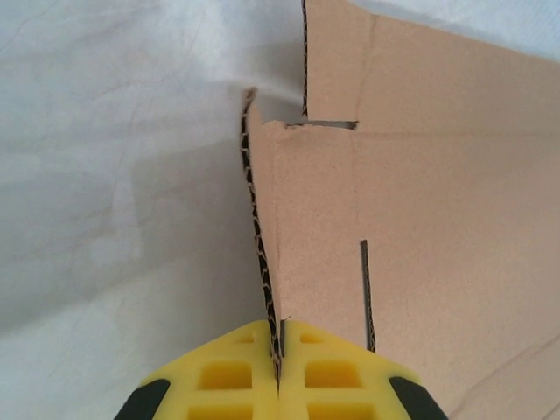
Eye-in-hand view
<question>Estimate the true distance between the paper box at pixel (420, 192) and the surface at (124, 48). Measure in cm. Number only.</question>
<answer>14.8</answer>
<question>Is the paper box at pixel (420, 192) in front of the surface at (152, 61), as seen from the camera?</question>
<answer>No.</answer>
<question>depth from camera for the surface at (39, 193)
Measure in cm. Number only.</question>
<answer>9.5</answer>
